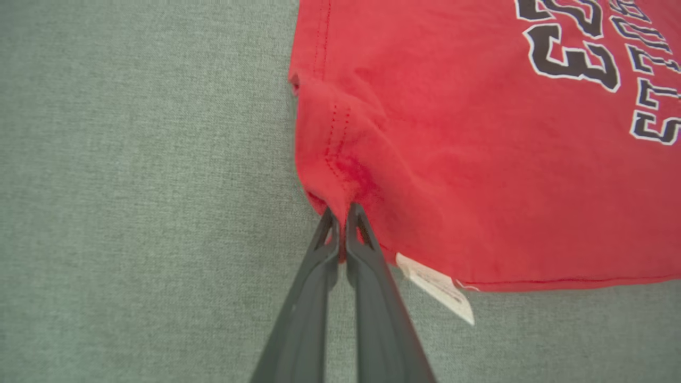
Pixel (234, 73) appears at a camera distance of 0.133 m.
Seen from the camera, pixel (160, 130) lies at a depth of 0.124 m.
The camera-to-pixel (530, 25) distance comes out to 0.161 m.
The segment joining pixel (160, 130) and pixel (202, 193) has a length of 0.038 m.
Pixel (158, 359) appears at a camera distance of 0.111 m.
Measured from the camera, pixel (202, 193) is 0.120 m away.
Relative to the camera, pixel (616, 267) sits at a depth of 0.137 m.
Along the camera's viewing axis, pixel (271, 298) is 0.117 m out.
